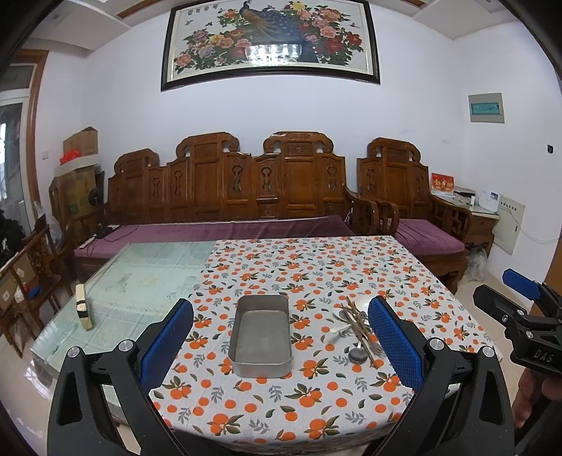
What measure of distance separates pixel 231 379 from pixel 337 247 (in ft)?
2.223

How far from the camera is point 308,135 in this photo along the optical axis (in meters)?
1.477

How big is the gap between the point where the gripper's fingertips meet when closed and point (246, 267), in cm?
64.1

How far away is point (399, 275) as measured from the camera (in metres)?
0.671

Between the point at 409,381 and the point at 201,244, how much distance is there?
967 mm

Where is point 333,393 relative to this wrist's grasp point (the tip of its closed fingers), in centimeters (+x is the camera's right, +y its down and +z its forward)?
(10.0, 25.5, 19.1)

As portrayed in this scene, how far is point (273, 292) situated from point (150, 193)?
1.519 m

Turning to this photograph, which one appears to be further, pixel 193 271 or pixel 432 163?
pixel 432 163

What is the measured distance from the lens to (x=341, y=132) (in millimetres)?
1482

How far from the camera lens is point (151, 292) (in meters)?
0.607

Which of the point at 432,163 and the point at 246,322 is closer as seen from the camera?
the point at 246,322

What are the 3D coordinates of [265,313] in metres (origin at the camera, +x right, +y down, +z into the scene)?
(-0.040, 0.193, 0.537)

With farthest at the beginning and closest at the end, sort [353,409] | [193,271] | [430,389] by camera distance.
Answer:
[193,271], [353,409], [430,389]

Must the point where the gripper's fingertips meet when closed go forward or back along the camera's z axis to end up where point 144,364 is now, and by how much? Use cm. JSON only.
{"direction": "back", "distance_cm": 7.1}

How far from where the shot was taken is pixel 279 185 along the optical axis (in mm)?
1559

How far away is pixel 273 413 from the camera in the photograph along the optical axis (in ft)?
0.947

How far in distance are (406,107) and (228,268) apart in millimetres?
1861

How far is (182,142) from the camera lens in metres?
1.471

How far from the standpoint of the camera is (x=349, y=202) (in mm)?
1500

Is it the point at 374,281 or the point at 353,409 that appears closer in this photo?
the point at 353,409

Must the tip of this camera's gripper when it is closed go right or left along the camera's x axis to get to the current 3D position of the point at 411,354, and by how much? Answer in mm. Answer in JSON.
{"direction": "right", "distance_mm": 52}

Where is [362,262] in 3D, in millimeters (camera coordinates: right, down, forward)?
(307, 91, 767)

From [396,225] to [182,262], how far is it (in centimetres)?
105.4

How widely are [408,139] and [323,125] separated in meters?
0.760

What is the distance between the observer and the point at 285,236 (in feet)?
4.248

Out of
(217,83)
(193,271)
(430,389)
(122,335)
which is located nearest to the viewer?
(430,389)

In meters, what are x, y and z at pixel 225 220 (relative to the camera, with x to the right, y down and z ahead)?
(-0.418, -0.141, 1.592)
